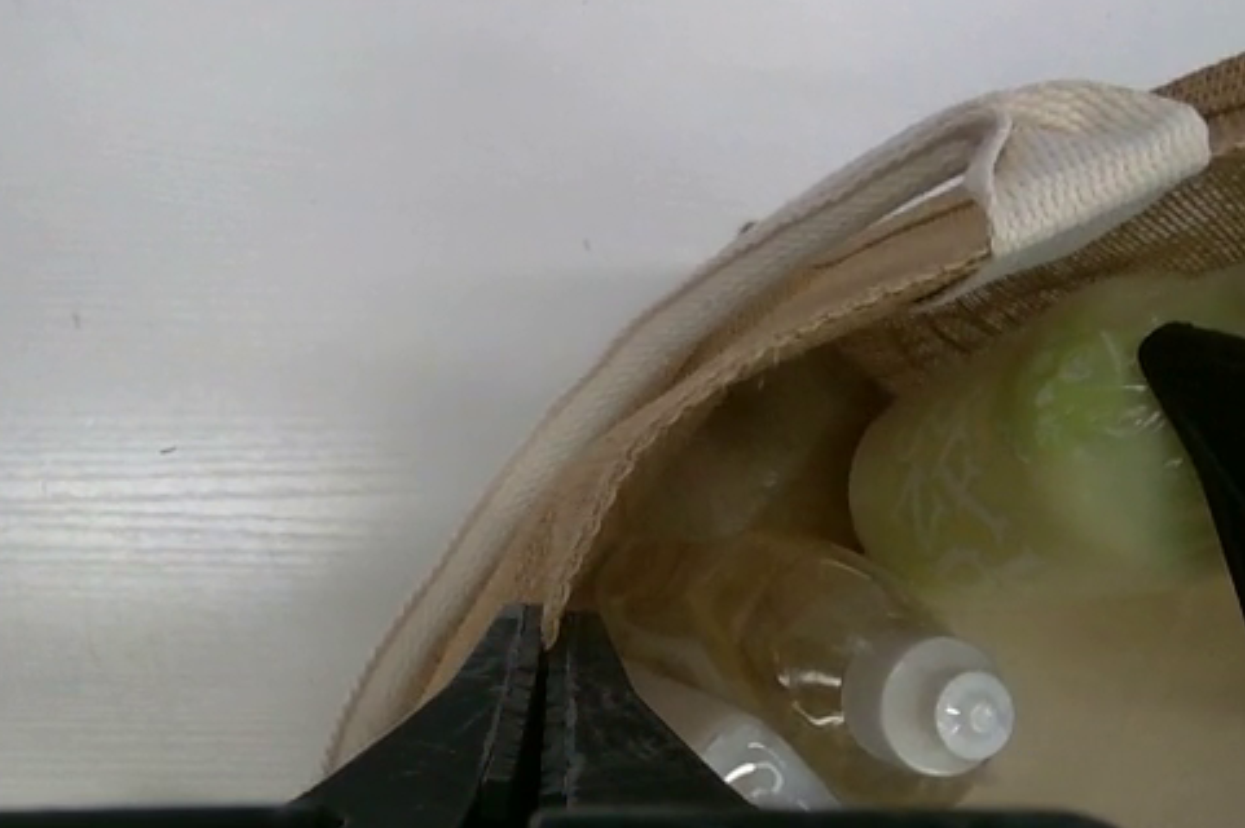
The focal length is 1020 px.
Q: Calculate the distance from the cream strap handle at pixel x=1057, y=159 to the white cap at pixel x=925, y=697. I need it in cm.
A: 11.6 centimetres.
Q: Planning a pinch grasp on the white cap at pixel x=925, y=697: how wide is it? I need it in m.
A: 0.036 metres.
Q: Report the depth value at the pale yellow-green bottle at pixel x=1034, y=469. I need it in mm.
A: 231 millimetres.
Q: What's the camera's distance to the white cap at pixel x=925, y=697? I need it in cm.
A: 21.5 centimetres.
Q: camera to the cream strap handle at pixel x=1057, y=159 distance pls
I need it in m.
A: 0.139 metres.
